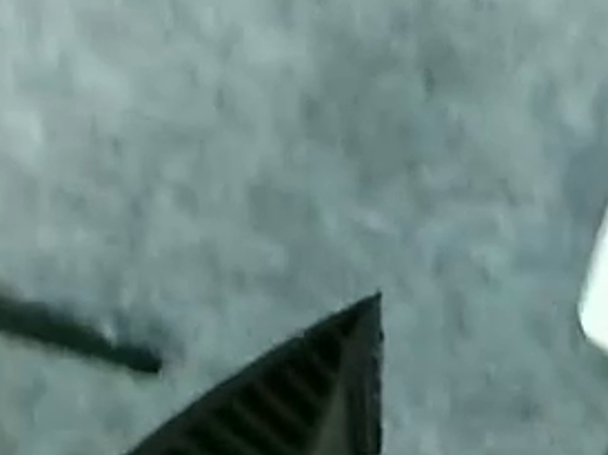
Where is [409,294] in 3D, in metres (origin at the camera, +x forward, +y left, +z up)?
(0.157, -0.017, -0.011)

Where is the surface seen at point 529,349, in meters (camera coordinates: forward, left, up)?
(0.159, -0.036, -0.020)

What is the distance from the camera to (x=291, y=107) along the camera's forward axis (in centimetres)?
14.7

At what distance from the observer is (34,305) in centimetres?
16.7

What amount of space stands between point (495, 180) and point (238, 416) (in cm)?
5.9

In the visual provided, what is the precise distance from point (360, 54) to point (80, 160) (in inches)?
1.80

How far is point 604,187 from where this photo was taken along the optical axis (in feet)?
0.477

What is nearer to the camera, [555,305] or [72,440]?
[555,305]

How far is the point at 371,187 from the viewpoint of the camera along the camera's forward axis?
5.92 inches

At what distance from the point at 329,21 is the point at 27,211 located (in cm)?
5.6

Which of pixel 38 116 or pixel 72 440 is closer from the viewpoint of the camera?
pixel 38 116

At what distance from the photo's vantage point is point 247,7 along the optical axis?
0.463ft

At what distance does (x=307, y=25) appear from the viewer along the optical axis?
0.141 metres

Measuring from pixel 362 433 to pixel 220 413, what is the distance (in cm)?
2.3

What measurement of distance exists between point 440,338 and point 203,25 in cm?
6.1

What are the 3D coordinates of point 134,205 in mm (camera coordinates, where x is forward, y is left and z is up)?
(157, 26, 3)

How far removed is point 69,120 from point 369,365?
0.196 feet

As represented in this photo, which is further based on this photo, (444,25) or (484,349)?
(484,349)

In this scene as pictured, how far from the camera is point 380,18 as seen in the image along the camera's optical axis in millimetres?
139

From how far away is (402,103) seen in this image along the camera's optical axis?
14.4cm

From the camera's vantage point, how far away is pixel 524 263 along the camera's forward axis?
0.152 meters
